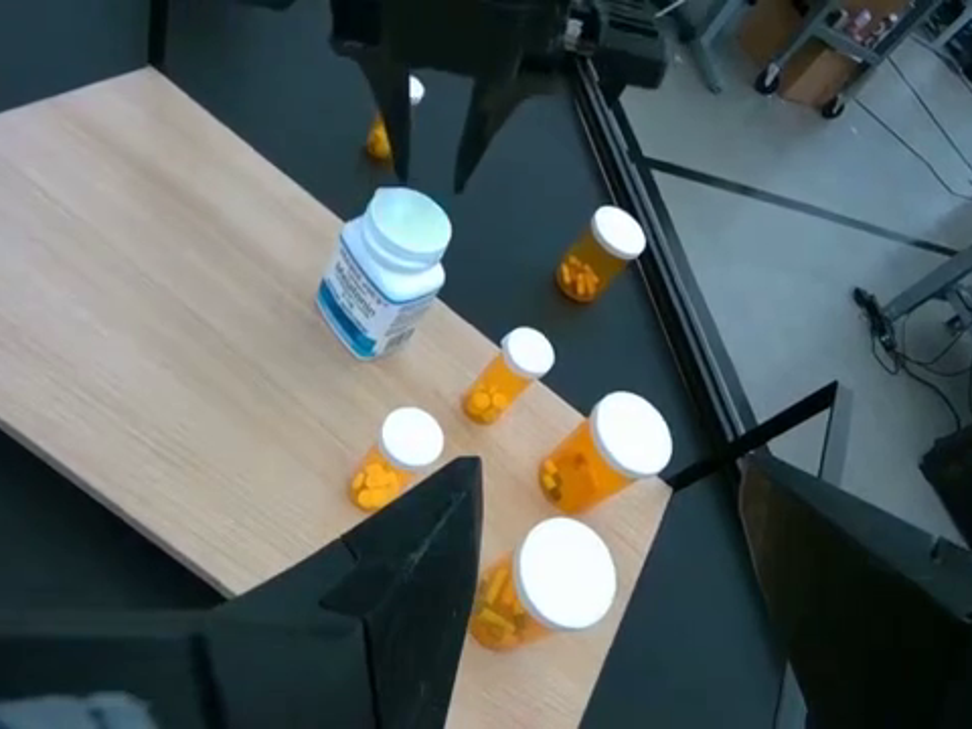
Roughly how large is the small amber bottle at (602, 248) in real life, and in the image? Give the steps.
Real size: about 7.8 cm
Opposite edges: (561, 290), (633, 218)
Size in pixels = sqrt((633 - 561)^2 + (290 - 218)^2) = 102 px
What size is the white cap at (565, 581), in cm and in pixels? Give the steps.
Real size: about 4.4 cm
Opposite edges: (565, 519), (565, 630)
Size in pixels = 630 - 519 = 111 px
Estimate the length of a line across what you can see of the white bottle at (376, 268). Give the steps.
Real size: about 4.9 cm
Opposite edges: (337, 249), (433, 297)
Size in pixels = sqrt((433 - 337)^2 + (297 - 249)^2) = 107 px
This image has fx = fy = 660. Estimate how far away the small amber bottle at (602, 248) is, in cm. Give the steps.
Depth = focal length * real size / size in pixels = 660 * 7.8 / 102 = 50.5 cm
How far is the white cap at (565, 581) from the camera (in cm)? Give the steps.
Depth = focal length * real size / size in pixels = 660 * 4.4 / 111 = 26.2 cm
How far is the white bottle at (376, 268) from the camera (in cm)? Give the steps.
Depth = focal length * real size / size in pixels = 660 * 4.9 / 107 = 30.2 cm
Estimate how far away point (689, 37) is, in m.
3.297
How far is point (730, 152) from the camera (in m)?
2.863
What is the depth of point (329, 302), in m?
0.331
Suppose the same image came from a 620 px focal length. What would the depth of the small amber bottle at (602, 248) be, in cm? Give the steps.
Depth = focal length * real size / size in pixels = 620 * 7.8 / 102 = 47.4 cm
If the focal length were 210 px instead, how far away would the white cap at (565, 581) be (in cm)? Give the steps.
Depth = focal length * real size / size in pixels = 210 * 4.4 / 111 = 8.3 cm
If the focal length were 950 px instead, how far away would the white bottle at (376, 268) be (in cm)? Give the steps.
Depth = focal length * real size / size in pixels = 950 * 4.9 / 107 = 43.5 cm
